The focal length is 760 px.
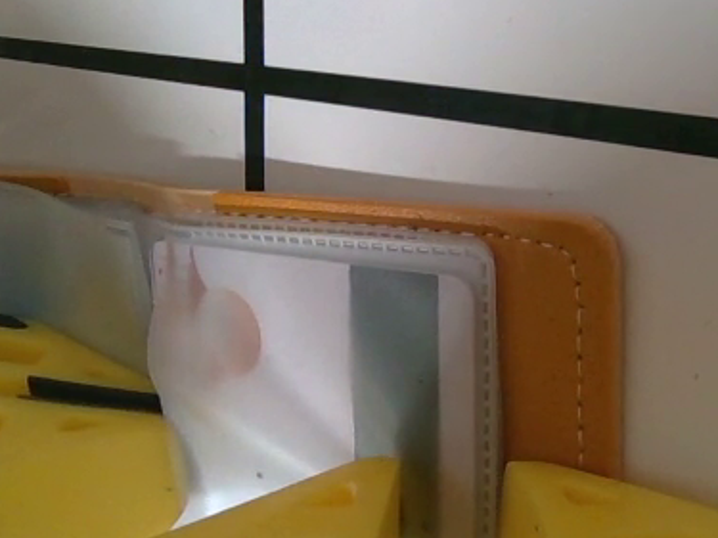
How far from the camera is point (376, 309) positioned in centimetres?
8.9

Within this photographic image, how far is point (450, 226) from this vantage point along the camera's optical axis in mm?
83

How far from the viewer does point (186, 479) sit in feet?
0.381

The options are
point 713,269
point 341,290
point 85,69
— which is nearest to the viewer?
point 713,269

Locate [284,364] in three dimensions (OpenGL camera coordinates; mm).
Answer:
(-9, -12, -99)

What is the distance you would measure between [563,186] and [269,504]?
0.044m

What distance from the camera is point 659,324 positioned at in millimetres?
73

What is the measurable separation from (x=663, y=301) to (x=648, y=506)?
0.020 meters

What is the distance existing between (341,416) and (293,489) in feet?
0.046

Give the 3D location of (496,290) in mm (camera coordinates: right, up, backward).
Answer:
(15, -2, -81)

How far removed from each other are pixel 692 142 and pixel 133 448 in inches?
3.30

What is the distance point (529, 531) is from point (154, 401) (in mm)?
62

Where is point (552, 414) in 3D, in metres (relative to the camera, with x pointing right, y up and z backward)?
(0.021, -0.016, -0.081)

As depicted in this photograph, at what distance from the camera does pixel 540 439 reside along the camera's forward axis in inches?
3.25

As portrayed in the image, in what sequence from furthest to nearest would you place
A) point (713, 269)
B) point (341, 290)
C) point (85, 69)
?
1. point (85, 69)
2. point (341, 290)
3. point (713, 269)

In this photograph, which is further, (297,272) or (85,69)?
(85,69)

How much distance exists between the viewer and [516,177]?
0.079m

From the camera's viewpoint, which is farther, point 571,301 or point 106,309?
point 106,309

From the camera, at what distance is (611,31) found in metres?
0.068

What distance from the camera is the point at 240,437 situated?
0.107 meters

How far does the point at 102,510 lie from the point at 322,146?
0.186 feet

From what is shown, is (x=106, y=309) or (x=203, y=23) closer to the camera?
(x=203, y=23)

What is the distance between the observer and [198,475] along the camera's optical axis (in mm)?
115
